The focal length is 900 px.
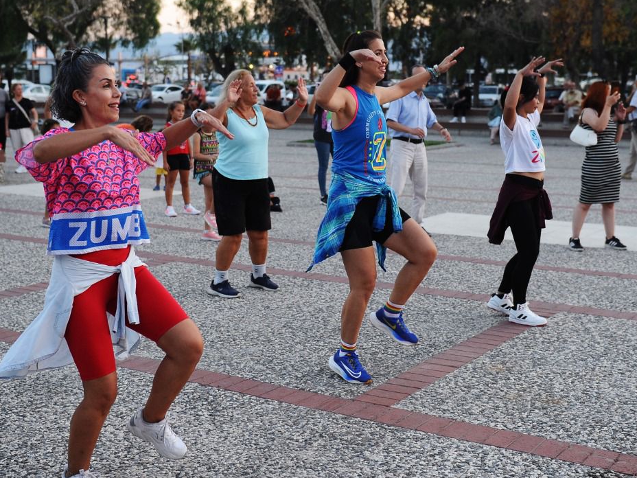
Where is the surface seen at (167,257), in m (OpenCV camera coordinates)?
(-1.49, 0.18, 8.84)

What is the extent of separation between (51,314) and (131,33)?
4252 cm

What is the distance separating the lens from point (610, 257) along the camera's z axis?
8.76 m

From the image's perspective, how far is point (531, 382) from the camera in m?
4.98

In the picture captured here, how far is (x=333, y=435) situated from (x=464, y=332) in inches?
81.7

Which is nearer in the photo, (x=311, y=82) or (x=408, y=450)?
(x=408, y=450)

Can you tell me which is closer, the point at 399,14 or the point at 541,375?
the point at 541,375

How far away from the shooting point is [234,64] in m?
62.8

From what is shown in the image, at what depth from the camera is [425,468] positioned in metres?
3.84

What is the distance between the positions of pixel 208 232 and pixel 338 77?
5.37 metres

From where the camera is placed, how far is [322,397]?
15.6ft

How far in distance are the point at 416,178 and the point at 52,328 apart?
729 centimetres

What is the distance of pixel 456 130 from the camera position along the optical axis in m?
29.1

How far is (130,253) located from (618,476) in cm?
221

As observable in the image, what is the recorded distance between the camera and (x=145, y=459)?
4004 mm

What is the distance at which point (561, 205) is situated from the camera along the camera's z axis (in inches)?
497

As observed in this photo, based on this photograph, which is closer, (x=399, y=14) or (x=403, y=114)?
(x=403, y=114)

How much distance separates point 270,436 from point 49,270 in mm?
4534

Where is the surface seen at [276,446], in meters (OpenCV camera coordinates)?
(-0.19, 0.94, 4.10)

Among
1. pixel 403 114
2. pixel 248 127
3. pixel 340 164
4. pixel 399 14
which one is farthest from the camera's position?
pixel 399 14

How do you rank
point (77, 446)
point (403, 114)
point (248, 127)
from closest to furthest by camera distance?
point (77, 446) < point (248, 127) < point (403, 114)

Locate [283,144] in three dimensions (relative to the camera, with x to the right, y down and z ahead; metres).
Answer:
(-1.01, -2.77, 26.24)

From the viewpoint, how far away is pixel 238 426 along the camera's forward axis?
172 inches
